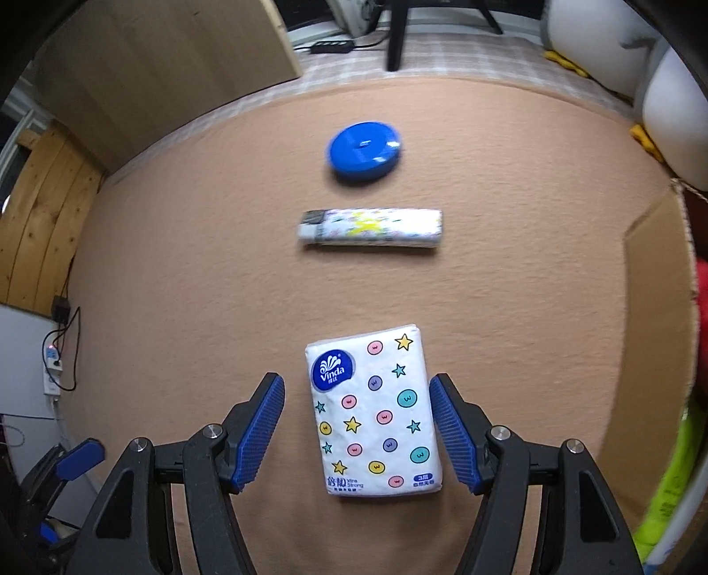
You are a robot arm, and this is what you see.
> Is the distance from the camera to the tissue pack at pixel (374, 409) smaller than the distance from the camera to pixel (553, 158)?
Yes.
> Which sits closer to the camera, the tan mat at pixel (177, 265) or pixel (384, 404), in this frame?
The nearer one is pixel (384, 404).
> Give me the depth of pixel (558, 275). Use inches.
Its depth is about 4.7in.
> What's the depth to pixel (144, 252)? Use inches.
I'd say 9.4in.
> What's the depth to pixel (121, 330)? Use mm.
Approximately 228mm.
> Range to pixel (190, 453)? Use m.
Close to 0.060m.
